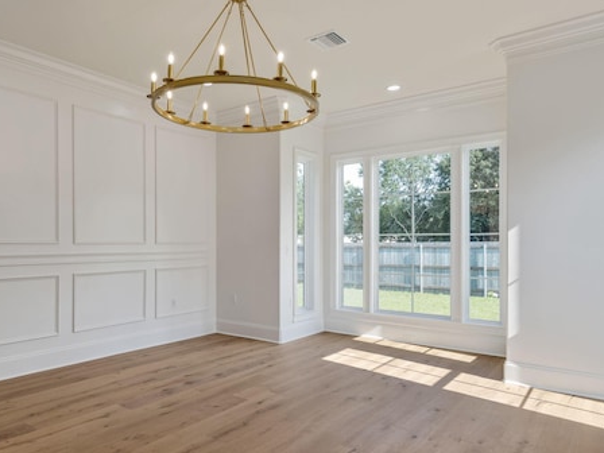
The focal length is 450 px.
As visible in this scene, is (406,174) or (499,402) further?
(406,174)

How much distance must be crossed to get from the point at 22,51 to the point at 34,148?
83 cm

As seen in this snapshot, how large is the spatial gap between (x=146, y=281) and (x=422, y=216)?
3.35 m

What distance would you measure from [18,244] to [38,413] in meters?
1.58

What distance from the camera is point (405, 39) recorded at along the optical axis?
3859 millimetres

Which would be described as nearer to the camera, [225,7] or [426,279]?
[225,7]

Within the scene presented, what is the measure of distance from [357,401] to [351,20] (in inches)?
114

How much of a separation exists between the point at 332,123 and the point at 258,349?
10.1ft

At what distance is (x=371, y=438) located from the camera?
9.06 ft

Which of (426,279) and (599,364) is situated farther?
(426,279)

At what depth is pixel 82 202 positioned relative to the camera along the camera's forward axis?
14.3ft

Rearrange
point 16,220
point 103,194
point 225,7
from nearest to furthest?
point 225,7
point 16,220
point 103,194

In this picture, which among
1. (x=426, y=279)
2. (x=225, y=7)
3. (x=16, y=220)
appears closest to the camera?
(x=225, y=7)

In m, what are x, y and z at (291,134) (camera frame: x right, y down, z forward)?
(-0.14, -1.13, 5.57)

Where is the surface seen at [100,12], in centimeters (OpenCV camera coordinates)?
(-149, -157, 325)

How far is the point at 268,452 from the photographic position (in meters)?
2.52

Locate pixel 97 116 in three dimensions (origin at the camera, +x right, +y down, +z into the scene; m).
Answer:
(-2.12, -1.14, 4.53)

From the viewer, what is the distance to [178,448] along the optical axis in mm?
2526

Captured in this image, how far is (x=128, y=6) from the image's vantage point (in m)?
3.17

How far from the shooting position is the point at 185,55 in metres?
4.02

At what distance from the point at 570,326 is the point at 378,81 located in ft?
9.48

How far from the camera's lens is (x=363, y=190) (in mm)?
5929

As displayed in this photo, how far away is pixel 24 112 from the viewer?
391cm
